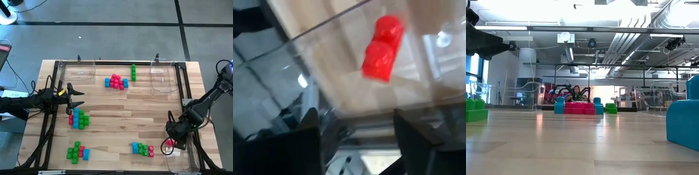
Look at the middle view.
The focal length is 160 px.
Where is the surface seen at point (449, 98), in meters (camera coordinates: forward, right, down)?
(0.214, 0.143, 0.016)

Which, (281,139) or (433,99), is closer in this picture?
(281,139)

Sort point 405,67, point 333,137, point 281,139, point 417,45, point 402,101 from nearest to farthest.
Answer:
point 281,139
point 417,45
point 405,67
point 402,101
point 333,137

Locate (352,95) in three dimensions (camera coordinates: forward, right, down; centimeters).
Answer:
(27.9, 0.6, 1.3)

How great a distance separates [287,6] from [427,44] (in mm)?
204

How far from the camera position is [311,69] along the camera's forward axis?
283 mm

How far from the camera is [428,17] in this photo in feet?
0.571

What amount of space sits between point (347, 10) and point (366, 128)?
0.670ft

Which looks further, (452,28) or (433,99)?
(433,99)

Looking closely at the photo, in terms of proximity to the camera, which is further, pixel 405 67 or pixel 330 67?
pixel 330 67

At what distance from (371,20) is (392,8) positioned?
2.9 centimetres

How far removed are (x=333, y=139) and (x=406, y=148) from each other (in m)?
0.228

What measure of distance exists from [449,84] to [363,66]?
0.125 m

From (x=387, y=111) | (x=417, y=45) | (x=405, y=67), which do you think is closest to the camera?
(x=417, y=45)

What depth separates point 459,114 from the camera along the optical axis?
0.689ft

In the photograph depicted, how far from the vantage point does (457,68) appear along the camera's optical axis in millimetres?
190

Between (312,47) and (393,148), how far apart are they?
0.749ft

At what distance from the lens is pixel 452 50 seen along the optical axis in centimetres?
18.2

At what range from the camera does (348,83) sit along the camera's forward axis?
0.883 ft

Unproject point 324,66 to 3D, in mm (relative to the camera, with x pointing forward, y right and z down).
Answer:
(269, -40, -35)

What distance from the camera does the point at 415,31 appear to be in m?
0.187

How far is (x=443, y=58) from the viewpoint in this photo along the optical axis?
0.624ft

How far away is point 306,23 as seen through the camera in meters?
0.242
